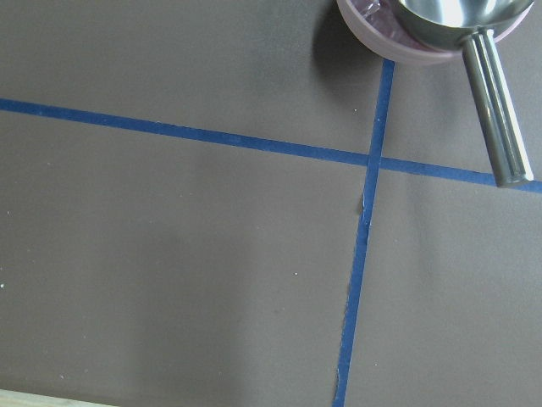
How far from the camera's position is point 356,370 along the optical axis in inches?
12.98

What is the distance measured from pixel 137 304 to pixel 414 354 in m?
0.238

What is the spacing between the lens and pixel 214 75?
0.337 meters

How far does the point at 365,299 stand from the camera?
0.332 metres

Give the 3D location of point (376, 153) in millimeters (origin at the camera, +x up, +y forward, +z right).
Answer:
(42, 336, 89)

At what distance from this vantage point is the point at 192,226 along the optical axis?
333 mm

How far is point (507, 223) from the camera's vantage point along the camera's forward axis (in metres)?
0.335

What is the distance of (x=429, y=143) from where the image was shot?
337mm

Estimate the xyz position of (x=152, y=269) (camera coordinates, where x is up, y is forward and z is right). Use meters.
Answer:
(-0.057, 0.332, -0.102)

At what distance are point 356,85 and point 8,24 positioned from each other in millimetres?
307

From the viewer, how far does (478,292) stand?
0.333 m

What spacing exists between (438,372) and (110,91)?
36.7 centimetres

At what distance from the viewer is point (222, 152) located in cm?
33.5

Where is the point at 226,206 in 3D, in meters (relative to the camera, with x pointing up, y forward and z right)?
(-0.004, 0.334, -0.039)

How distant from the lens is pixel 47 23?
0.338 metres

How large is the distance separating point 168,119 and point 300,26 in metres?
0.139

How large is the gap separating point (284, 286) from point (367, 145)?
140 millimetres

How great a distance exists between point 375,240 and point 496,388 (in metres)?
0.162
